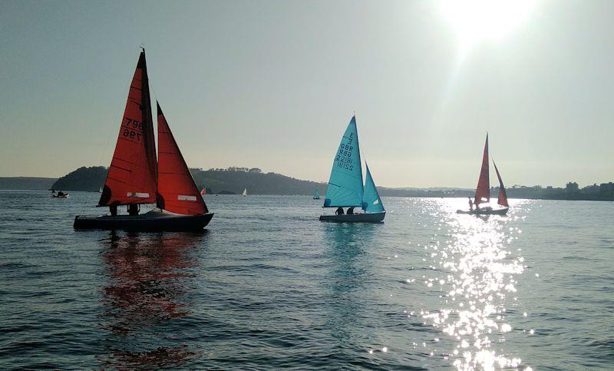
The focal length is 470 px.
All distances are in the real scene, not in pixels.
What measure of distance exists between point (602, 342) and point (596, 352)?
1.02 metres

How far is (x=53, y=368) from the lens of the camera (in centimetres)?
1028

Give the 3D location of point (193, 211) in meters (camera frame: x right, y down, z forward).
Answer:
(-10.12, 2.33, 42.09)

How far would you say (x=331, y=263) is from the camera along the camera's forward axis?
27953mm

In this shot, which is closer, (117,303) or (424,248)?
(117,303)

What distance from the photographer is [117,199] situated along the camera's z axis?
41.5 metres

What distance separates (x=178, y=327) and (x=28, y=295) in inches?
298

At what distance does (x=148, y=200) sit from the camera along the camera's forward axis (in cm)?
4153

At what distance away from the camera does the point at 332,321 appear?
1457 cm

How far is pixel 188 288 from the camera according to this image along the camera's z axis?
19234 millimetres

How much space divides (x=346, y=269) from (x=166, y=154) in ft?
72.7

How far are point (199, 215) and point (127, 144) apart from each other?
344 inches

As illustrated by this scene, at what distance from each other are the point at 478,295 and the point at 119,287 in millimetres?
14652

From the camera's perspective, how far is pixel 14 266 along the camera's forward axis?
2388 centimetres

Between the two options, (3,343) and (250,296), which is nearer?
(3,343)

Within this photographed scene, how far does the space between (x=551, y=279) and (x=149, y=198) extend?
31921 mm

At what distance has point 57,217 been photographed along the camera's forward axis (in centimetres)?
6588

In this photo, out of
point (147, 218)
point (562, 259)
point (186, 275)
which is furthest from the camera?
point (147, 218)

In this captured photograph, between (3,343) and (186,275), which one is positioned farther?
(186,275)

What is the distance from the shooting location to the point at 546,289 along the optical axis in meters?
21.2

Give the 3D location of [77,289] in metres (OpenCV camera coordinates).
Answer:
(-9.05, 4.09, 18.59)

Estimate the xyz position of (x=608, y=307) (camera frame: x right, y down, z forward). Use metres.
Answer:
(11.34, 4.59, 17.72)

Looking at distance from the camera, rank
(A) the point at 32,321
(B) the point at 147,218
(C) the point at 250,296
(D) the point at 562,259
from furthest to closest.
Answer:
(B) the point at 147,218
(D) the point at 562,259
(C) the point at 250,296
(A) the point at 32,321
